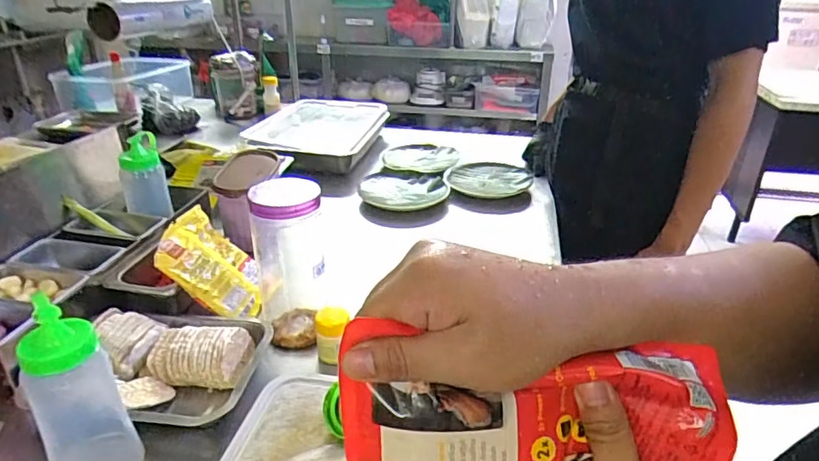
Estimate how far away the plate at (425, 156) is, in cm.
132.7
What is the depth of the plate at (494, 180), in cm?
123.1
